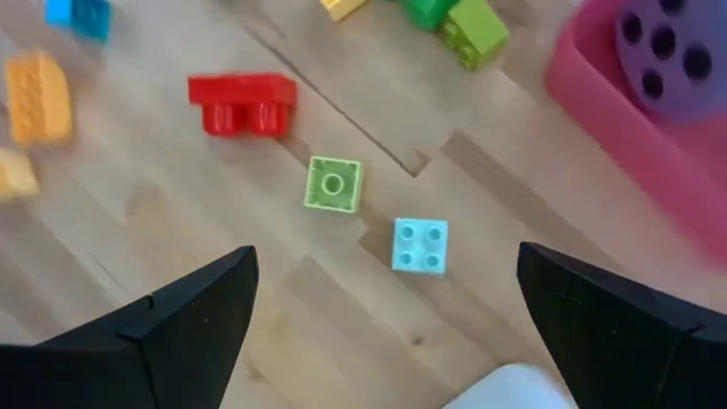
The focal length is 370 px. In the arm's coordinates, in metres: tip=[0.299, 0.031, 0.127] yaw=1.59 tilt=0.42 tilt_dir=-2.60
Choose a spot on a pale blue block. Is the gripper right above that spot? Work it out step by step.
Pale blue block: pixel (419, 245)
Where the gripper would land: (421, 232)
Offset right in the image ≈ -0.001 m
Offset up in the image ≈ -0.008 m
Image right, in the arm's axes = (cos(yaw), sin(yaw)) = (cos(1.59), sin(1.59)) = (-0.019, 1.000)
Image up, in the arm's axes = (-sin(yaw), cos(yaw)) = (-1.000, -0.019)
Move = offset right × image right + offset up × image up = -0.001 × (-0.019, 1.000) + (-0.008) × (-1.000, -0.019) = (0.008, -0.001) m
Target = tip + move = (0.299, 0.031) + (0.008, -0.001) = (0.307, 0.030) m
Length of the move = √(0.008² + (-0.001)²) = 0.008 m
Lined up (within 0.02 m)? 0.008 < 0.02, so yes
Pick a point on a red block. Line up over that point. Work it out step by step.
Red block: pixel (241, 103)
Where the gripper would land: (421, 232)
Offset right in the image ≈ -0.112 m
Offset up in the image ≈ 0.080 m
Image right, in the arm's axes = (cos(yaw), sin(yaw)) = (cos(1.59), sin(1.59)) = (-0.019, 1.000)
Image up, in the arm's axes = (-sin(yaw), cos(yaw)) = (-1.000, -0.019)
Move = offset right × image right + offset up × image up = -0.112 × (-0.019, 1.000) + 0.080 × (-1.000, -0.019) = (-0.078, -0.114) m
Target = tip + move = (0.299, 0.031) + (-0.078, -0.114) = (0.221, -0.083) m
Length of the move = √((-0.078)² + (-0.114)²) = 0.138 m
Lined up before moving (within 0.02 m)? 0.138 ≥ 0.02, so no
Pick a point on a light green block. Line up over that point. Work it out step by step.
Light green block: pixel (334, 183)
Where the gripper would land: (421, 232)
Offset right in the image ≈ -0.054 m
Offset up in the image ≈ 0.030 m
Image right, in the arm's axes = (cos(yaw), sin(yaw)) = (cos(1.59), sin(1.59)) = (-0.019, 1.000)
Image up, in the arm's axes = (-sin(yaw), cos(yaw)) = (-1.000, -0.019)
Move = offset right × image right + offset up × image up = -0.054 × (-0.019, 1.000) + 0.030 × (-1.000, -0.019) = (-0.029, -0.055) m
Target = tip + move = (0.299, 0.031) + (-0.029, -0.055) = (0.270, -0.024) m
Length of the move = √((-0.029)² + (-0.055)²) = 0.062 m
Lined up before moving (within 0.02 m)? 0.062 ≥ 0.02, so no
